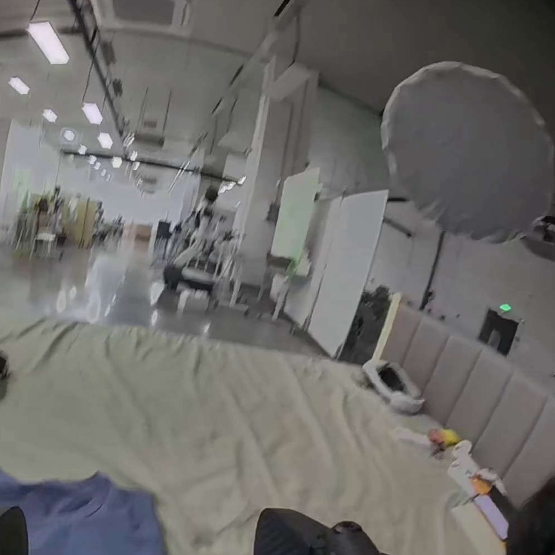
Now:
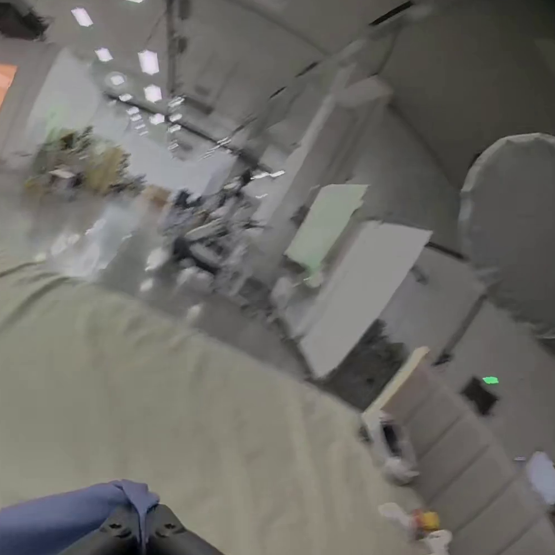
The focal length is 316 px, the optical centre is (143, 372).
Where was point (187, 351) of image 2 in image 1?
[188, 350]
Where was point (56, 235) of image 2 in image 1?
[56, 293]
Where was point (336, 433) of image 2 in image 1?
[334, 384]
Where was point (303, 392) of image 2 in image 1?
[299, 361]
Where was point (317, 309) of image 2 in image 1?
[313, 293]
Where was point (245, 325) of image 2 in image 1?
[255, 327]
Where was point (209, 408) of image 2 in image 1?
[212, 385]
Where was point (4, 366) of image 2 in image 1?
[52, 384]
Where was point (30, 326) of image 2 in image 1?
[63, 357]
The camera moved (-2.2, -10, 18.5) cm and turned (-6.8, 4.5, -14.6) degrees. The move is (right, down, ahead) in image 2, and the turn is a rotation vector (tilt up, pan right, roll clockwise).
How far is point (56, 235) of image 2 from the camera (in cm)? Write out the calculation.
Match in image 1: (56, 293)
Lens distortion: too large to triangulate
Depth ~ 297.7 cm
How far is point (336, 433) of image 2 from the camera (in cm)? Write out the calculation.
Match in image 1: (334, 384)
Lens distortion: too large to triangulate
Depth ~ 85.9 cm
